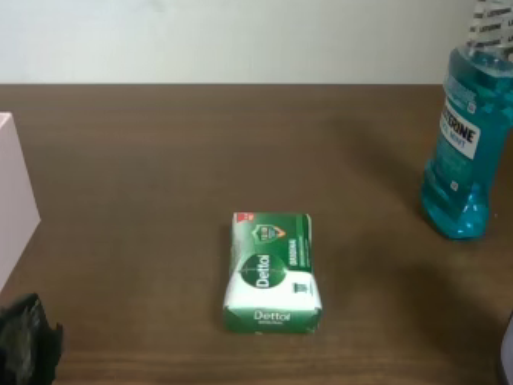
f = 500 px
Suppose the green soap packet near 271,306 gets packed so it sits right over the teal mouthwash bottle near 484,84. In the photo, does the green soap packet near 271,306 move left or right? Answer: Right.
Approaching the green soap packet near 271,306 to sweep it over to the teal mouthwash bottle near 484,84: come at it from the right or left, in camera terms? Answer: Left.
